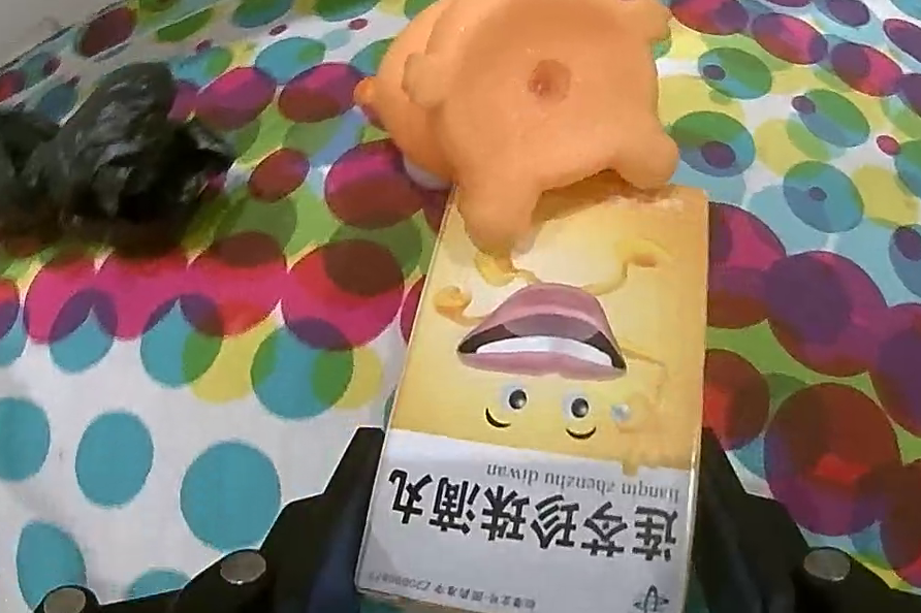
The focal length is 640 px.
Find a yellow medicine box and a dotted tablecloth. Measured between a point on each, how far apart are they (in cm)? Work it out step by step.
Yellow medicine box: pixel (554, 397), depth: about 10.6 cm
Dotted tablecloth: pixel (126, 459), depth: about 12.2 cm
Gap across the image: about 10.1 cm
Depth gap = 12.2 - 10.6 = 1.6 cm
Straight-line distance = sqrt(gap across the image^2 + depth gap^2) = sqrt(10.1^2 + 1.6^2) = 10.2 cm
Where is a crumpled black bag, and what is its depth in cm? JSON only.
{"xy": [74, 150], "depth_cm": 11.5}
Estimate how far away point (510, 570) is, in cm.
9.3
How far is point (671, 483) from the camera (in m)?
0.10
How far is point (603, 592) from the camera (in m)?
0.09
